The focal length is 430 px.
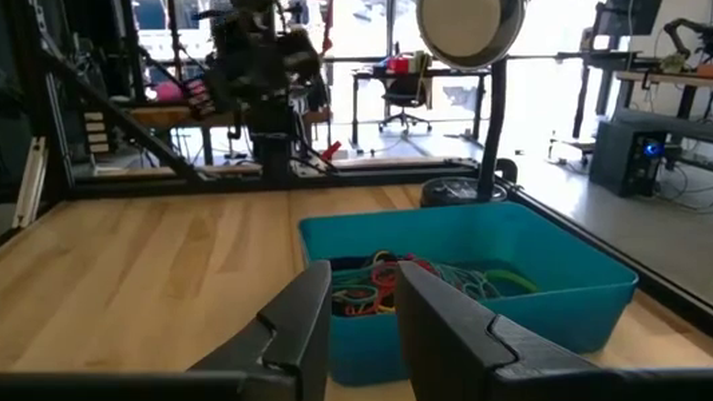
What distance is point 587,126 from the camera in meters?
3.99

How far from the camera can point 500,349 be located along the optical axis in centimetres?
6.5

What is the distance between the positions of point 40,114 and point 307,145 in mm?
423

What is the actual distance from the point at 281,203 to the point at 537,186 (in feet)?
10.70

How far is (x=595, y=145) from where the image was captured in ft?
11.81

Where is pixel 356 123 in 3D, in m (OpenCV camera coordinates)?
(-0.007, -0.667, 3.810)

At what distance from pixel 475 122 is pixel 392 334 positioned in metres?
3.90

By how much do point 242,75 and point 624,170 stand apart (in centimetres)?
349.2

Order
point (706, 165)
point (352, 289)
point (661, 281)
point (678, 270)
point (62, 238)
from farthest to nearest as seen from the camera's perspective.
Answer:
point (706, 165), point (678, 270), point (62, 238), point (661, 281), point (352, 289)

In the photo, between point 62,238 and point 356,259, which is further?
point 62,238

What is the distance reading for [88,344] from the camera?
14.06 inches

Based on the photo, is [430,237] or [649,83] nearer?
[430,237]

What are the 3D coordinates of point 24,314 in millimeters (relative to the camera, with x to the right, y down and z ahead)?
(-320, 110, 394)

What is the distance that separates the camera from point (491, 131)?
2.123 feet

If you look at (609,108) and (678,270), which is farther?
(609,108)

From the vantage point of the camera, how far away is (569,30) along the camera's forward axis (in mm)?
3973

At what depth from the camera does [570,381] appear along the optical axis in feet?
0.15

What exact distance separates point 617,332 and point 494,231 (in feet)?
0.53

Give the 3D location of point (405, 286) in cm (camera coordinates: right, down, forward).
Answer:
(1.1, 1.9, 9.6)

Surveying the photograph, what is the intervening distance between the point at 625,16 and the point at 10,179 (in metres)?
4.15

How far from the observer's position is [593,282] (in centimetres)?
39.5

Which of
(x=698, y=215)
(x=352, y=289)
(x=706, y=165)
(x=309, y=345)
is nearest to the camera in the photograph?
(x=309, y=345)

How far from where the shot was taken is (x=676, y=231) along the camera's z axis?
2777 millimetres
